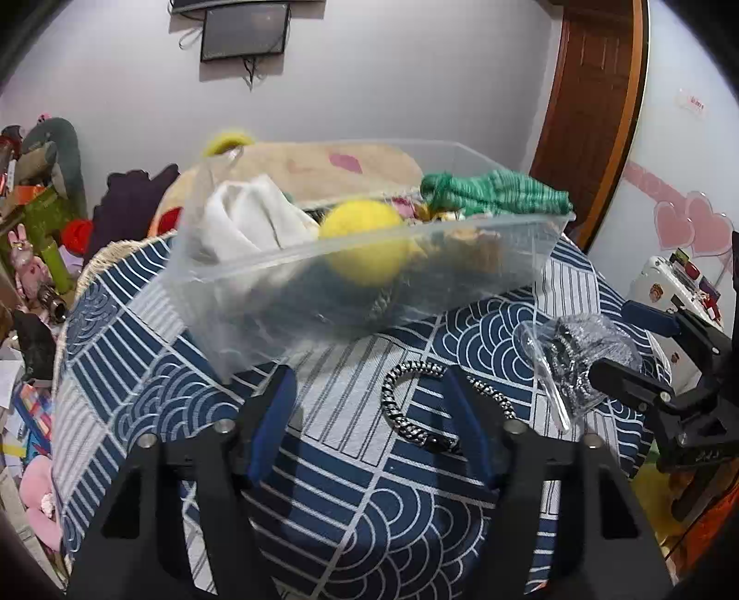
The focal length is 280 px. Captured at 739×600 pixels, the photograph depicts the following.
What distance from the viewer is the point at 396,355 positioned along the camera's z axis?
0.160 m

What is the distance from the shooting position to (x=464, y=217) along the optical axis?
0.173 metres

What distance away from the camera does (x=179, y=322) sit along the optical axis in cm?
16.2

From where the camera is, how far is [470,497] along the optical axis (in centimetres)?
10.3

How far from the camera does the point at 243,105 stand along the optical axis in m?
1.041

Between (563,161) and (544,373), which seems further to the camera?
(563,161)

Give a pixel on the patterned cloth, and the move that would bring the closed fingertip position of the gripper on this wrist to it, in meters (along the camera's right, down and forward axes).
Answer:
(397,531), offset (0.012, 0.068, -0.037)

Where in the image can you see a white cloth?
[252, 222]

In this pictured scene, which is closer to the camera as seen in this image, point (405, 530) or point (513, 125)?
point (405, 530)

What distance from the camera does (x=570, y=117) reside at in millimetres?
1360

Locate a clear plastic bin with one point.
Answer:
(546,249)

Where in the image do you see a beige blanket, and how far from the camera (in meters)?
(324, 162), 0.238 meters

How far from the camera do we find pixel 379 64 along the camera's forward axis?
3.673ft

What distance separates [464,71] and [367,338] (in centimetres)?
188.7

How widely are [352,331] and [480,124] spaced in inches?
78.80

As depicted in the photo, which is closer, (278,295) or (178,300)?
(178,300)

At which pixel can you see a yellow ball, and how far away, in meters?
(363,240), 0.111 meters

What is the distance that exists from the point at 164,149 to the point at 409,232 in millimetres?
1543

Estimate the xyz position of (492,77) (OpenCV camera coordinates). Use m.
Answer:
(0.809, -1.467, 1.326)

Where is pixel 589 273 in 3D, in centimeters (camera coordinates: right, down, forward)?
(21.6, -2.5, 21.9)

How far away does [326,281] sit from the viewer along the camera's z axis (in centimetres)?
12.1

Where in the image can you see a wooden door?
[591, 106]

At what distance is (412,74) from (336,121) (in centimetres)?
52.6
